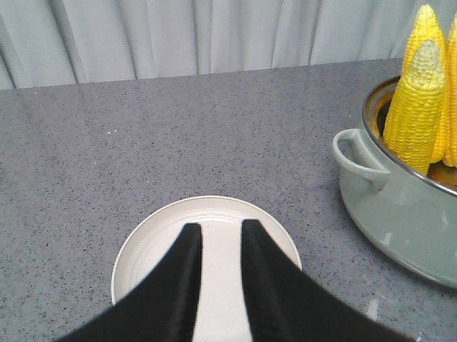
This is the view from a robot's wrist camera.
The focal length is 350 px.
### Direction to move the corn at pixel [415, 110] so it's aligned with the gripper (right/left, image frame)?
left

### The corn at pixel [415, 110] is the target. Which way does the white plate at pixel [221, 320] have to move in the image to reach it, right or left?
right

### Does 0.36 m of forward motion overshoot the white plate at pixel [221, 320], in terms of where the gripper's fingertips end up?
yes

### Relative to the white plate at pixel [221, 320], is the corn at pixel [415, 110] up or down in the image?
up

